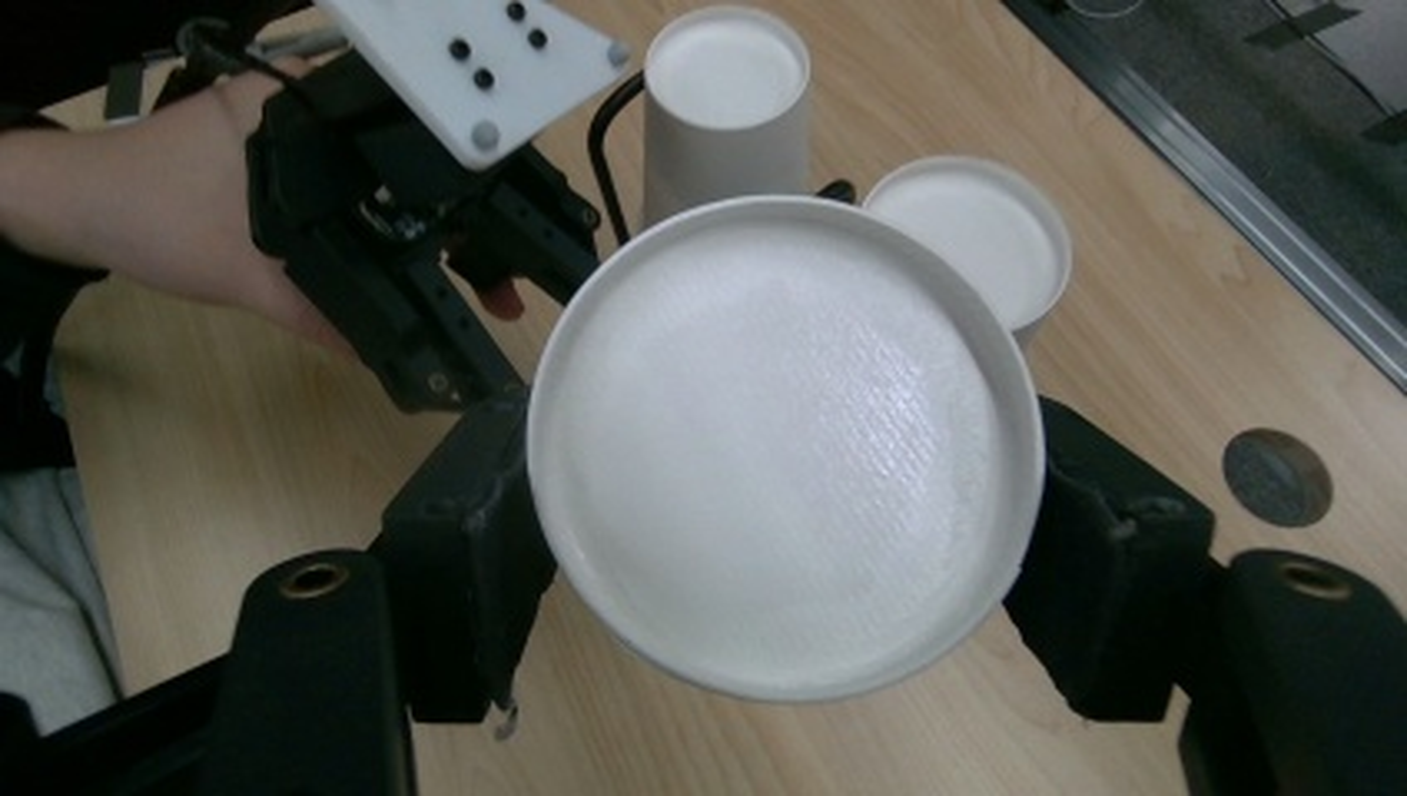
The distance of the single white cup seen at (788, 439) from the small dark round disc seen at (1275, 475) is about thirty-eight centimetres.
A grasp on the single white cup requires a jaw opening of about five centimetres.
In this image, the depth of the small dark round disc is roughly thirty-five centimetres.
